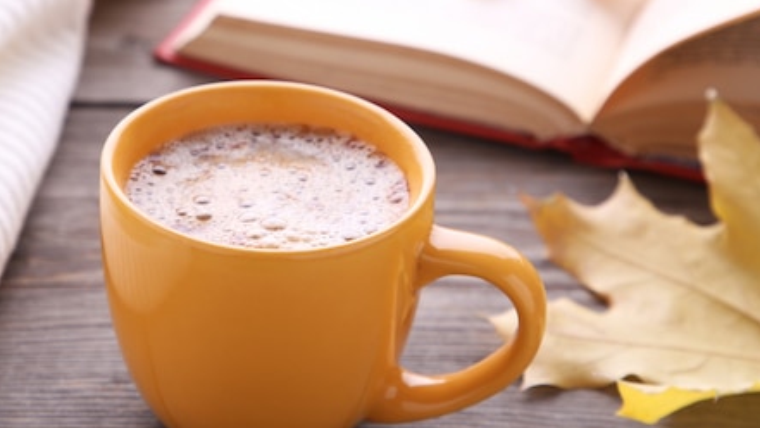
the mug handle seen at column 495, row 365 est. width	3.5 cm
